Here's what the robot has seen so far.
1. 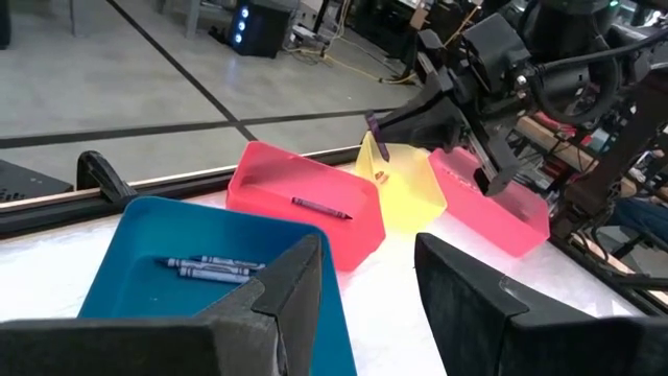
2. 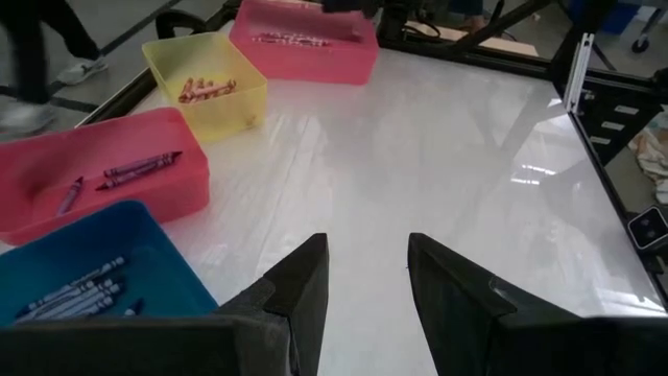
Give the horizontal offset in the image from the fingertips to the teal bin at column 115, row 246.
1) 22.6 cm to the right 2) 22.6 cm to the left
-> 2
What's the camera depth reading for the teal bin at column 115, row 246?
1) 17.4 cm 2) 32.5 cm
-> 2
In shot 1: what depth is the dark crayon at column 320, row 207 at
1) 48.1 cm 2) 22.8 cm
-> 1
